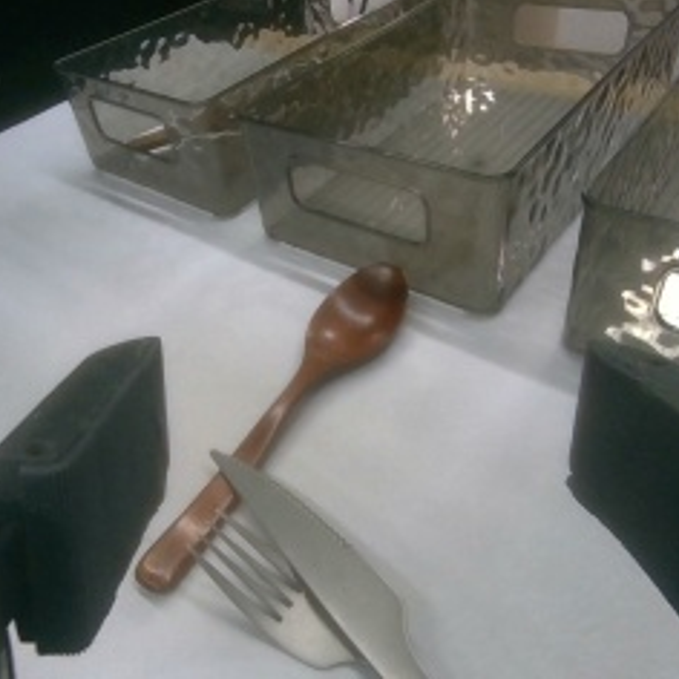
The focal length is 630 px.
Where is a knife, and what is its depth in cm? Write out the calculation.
Position in the image: (361, 605)
Edge pixels: (303, 576), (346, 542)
Size in pixels = √((346 - 303)² + (576 - 542)²) = 55 px
Real size ≈ 1.8 cm
Depth = focal length · real size / size in pixels = 630 · 1.8 / 55 = 20.6 cm
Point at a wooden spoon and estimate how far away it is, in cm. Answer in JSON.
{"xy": [358, 317], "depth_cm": 28.9}
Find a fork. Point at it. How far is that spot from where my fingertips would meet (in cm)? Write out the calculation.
Where the fingertips would meet: at (362, 370), depth ≈ 11.2 cm
Fork: at (240, 556), depth ≈ 22.5 cm
Ahead = object depth - fingertip depth = 22.5 - 11.2 = 11.3 cm
Right of the fingertips ≈ -3.5 cm
Down from the fingertips ≈ 7.4 cm
Distance = √(ahead² + right² + down²) = √(11.3² + (-3.5)² + 7.4²) = 14.0 cm
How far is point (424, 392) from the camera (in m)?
0.274
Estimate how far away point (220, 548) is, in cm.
23.1
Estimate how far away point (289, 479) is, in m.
0.250
